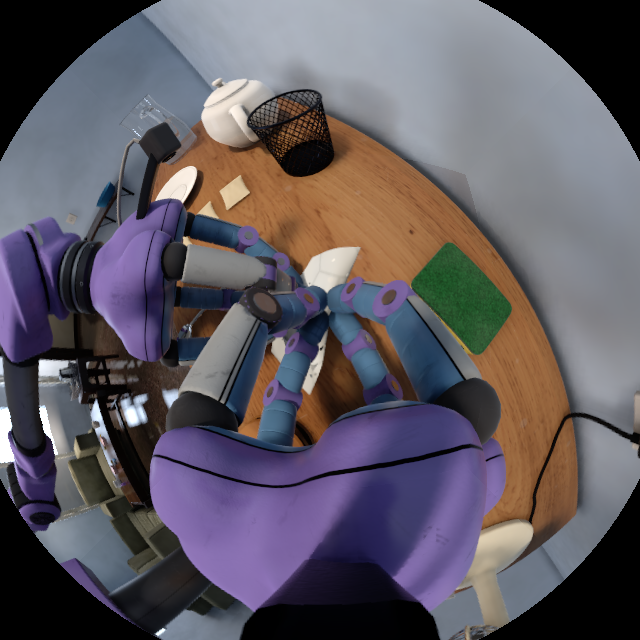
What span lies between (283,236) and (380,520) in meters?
0.271

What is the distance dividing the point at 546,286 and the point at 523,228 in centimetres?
6.9

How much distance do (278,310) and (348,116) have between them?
1.209ft

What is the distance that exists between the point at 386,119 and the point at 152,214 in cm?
29.4

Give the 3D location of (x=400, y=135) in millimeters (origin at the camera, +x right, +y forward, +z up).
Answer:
(107, 197, 244)

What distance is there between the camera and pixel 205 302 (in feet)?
0.673

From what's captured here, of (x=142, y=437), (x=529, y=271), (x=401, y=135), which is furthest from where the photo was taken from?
(x=142, y=437)

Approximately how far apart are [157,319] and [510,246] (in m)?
0.334

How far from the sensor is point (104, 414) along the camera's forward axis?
1082 mm

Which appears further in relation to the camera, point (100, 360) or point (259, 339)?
point (100, 360)

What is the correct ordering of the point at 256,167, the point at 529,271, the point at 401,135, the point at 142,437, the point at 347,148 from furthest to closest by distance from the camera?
the point at 142,437 > the point at 256,167 > the point at 347,148 > the point at 401,135 > the point at 529,271

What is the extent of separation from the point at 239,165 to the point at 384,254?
303 mm

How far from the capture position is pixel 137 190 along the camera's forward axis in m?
0.983

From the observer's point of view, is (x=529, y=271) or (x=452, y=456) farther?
(x=529, y=271)

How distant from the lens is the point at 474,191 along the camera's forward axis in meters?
0.166

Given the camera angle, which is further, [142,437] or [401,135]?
[142,437]

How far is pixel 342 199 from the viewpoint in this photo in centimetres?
23.6

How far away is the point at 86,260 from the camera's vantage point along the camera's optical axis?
0.269 ft

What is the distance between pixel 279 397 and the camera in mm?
137

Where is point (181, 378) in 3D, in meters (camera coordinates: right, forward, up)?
(-0.989, 1.278, -0.418)

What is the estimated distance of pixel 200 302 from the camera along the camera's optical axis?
20.2 centimetres

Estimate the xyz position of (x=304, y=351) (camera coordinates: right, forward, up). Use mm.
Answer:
(-12, 159, -24)

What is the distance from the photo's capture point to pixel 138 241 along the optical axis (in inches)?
3.29
